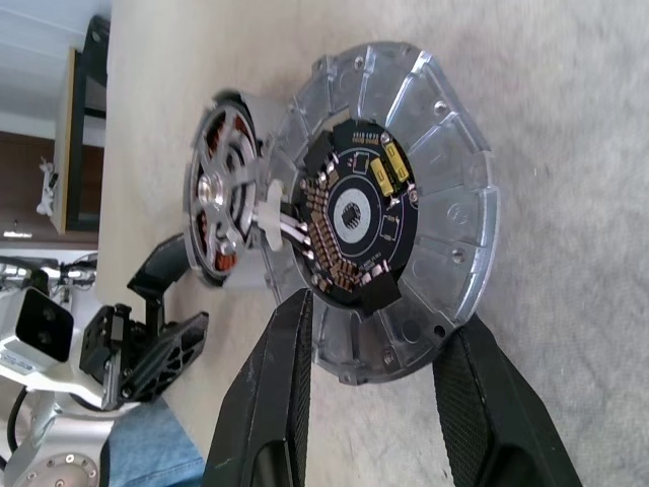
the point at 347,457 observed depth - 167 millimetres
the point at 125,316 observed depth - 285 millimetres
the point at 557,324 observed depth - 105 millimetres
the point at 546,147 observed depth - 109 millimetres
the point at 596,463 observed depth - 97 millimetres
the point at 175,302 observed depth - 328 millimetres
